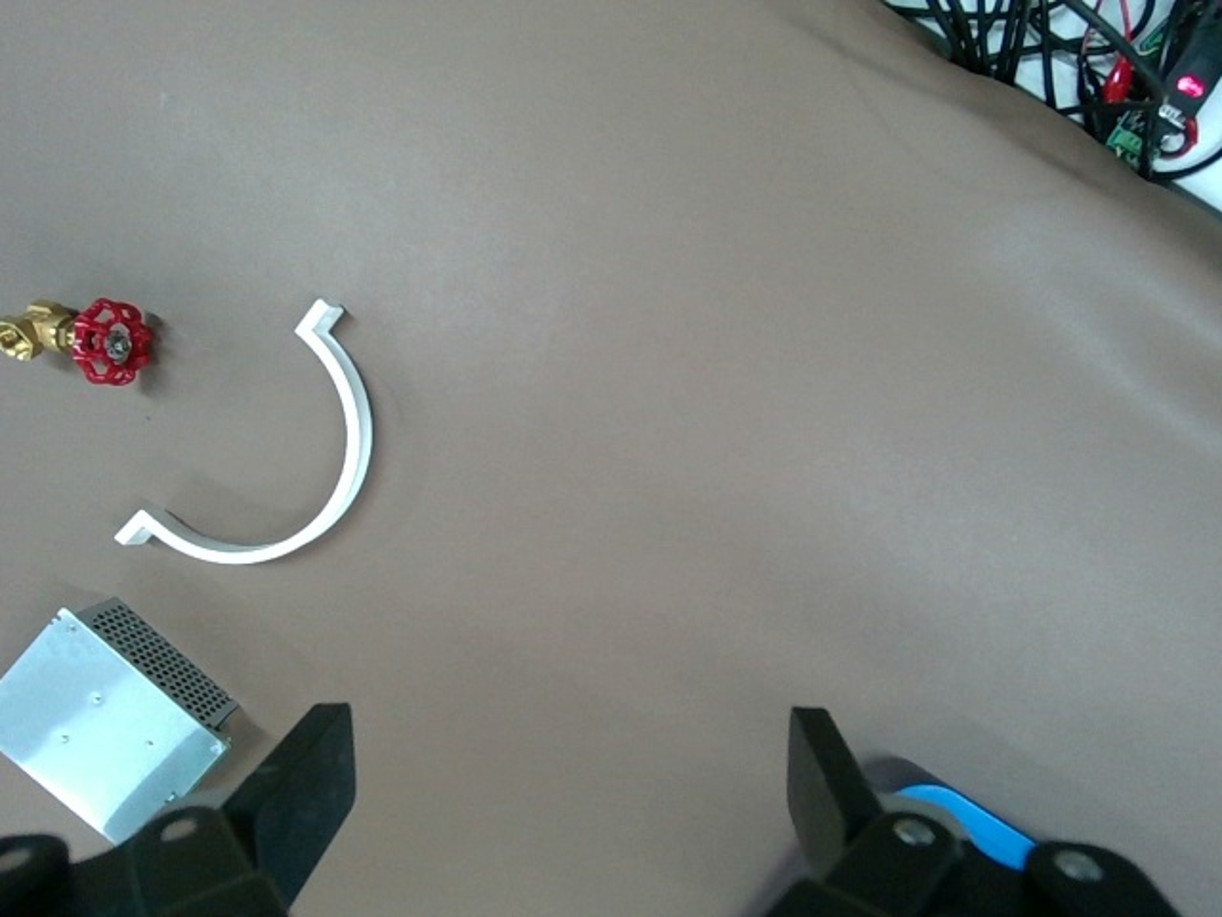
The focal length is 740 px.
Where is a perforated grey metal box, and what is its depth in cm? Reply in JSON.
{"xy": [115, 717], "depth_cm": 44.7}
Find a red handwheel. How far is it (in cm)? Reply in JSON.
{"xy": [86, 342], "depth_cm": 42.0}
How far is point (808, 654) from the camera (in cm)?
48.2
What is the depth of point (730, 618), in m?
0.479
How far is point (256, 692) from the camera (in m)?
0.485
